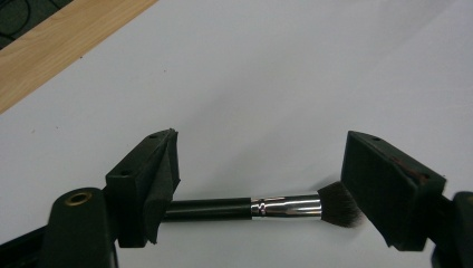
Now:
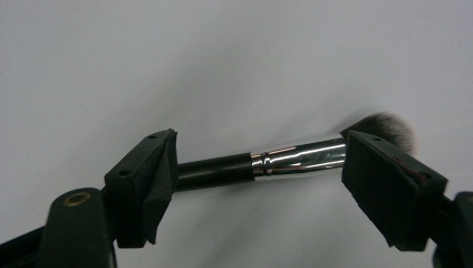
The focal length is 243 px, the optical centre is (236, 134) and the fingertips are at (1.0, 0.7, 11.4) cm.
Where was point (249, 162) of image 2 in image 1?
[249, 204]
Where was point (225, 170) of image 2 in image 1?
[229, 208]
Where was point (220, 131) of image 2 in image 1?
[228, 180]
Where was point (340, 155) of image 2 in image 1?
[315, 208]
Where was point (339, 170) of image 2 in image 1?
[315, 218]
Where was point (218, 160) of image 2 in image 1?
[223, 200]
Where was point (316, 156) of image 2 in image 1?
[298, 206]
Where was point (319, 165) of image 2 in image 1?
[301, 212]
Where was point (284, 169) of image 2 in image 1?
[274, 213]
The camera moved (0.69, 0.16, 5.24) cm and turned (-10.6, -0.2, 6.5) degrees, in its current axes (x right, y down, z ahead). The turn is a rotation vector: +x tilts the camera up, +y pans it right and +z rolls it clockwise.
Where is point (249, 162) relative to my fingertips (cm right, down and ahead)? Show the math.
Same point in image 1: (249, 204)
Lens distortion: small
With the camera's turn undone = (249, 204) rotated by (10.6, 0.2, -6.5) degrees = (254, 155)
Disparity in y = 155 - 162 = -7 px, too small to triangulate
Depth by eye ≈ 13.4 cm
Right of the camera = (x - centre x) * depth / focal length = (249 - 236) * 13.4 / 243 = 0.7 cm
Down from the camera = (y - centre y) * depth / focal length = (162 - 134) * 13.4 / 243 = 1.5 cm
Offset = (right, down, depth) - fingertips = (0.7, 1.5, 13.4) - (1.0, 0.7, 11.4) = (-0.3, 0.8, 2.0) cm
Between the fingers? no
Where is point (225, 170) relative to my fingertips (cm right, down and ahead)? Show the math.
Same point in image 1: (229, 208)
Lens distortion: small, but the parallax is too slight for a reliable depth
Depth by eye ≈ 13.5 cm
Right of the camera = (x - centre x) * depth / focal length = (225 - 236) * 13.5 / 243 = -0.6 cm
Down from the camera = (y - centre y) * depth / focal length = (170 - 134) * 13.5 / 243 = 2.0 cm
Offset = (right, down, depth) - fingertips = (-0.6, 2.0, 13.5) - (1.0, 0.7, 11.4) = (-1.6, 1.3, 2.1) cm
Between the fingers? no
